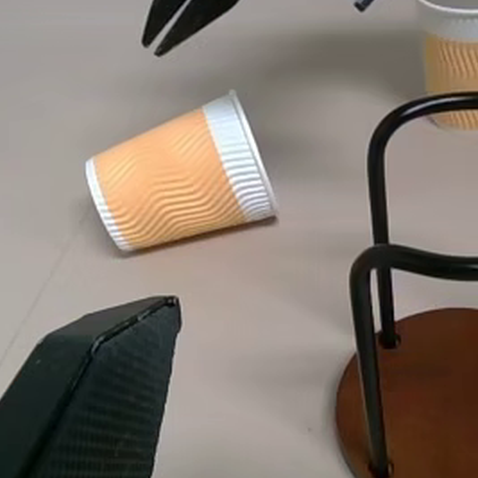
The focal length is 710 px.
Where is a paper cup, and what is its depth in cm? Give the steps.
Location: (190, 178)
Opposite edges: (100, 213), (256, 153)
Size in the image = sqrt((256 - 100)^2 + (213 - 153)^2) = 167 px
Physical size: about 8.2 cm
Depth = focal length * physical size / size in the image = 710 * 8.2 / 167 = 34.9 cm
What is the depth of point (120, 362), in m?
0.080
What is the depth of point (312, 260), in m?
0.355
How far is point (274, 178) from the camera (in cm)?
40.9
